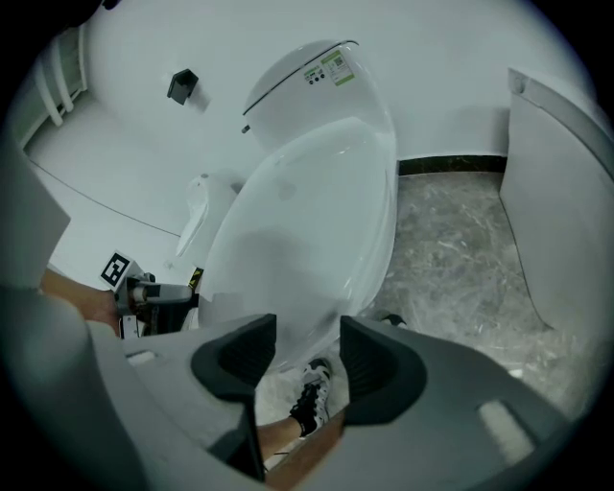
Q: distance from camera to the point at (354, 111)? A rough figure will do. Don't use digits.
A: twenty-six centimetres
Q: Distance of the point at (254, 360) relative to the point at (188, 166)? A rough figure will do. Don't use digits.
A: one hundred eighty centimetres
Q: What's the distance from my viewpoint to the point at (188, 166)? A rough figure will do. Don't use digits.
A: one hundred eleven centimetres
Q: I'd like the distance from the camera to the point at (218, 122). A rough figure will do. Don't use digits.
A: sixty-six centimetres
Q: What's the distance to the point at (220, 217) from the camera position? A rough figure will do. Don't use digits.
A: ninety-one centimetres
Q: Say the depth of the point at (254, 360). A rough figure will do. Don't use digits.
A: seven centimetres
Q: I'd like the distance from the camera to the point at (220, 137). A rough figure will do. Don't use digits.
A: seventy-seven centimetres
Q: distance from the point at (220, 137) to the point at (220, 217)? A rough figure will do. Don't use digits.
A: fifty-six centimetres
